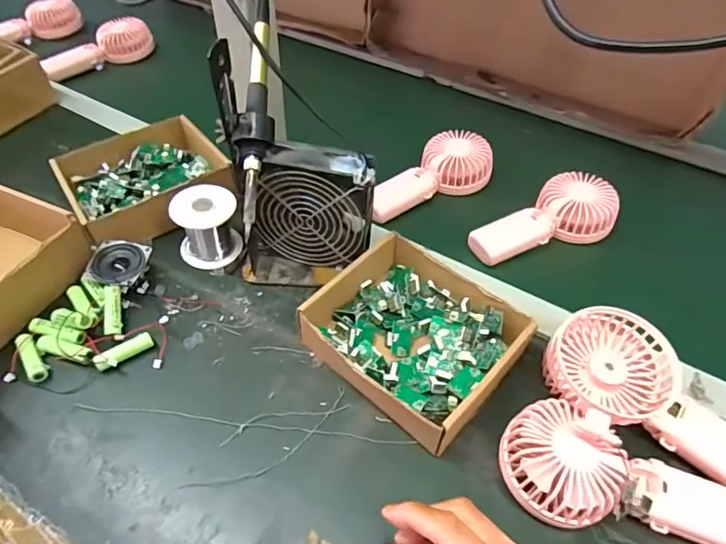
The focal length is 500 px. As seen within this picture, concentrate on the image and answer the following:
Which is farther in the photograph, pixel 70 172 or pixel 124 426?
pixel 70 172

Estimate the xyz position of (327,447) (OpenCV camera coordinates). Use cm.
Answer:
(-2.9, 14.4, 41.1)

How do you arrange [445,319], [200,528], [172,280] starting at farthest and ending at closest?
[172,280]
[445,319]
[200,528]

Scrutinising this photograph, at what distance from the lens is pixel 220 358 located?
459 millimetres

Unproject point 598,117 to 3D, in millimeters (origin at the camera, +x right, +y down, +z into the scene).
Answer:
(335, -220, 713)

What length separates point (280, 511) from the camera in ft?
1.235

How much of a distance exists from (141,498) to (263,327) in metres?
0.172

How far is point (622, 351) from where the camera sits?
16.17 inches

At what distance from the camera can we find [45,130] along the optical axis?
0.702 m

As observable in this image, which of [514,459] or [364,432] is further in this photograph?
[364,432]

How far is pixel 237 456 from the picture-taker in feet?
1.320

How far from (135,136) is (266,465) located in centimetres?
43.0

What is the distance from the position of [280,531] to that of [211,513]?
54 mm

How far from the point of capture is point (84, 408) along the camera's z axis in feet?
1.398

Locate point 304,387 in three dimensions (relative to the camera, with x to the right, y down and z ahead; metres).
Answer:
(-0.051, 0.102, 0.442)

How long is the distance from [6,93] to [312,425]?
609 mm

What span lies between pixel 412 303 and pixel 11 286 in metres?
0.357

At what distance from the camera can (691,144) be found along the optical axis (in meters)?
0.668

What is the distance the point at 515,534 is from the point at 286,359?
235 millimetres

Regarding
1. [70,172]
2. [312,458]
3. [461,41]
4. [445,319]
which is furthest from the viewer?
[461,41]

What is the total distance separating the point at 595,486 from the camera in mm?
353

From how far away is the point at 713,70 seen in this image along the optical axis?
634 millimetres

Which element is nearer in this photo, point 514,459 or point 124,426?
point 514,459
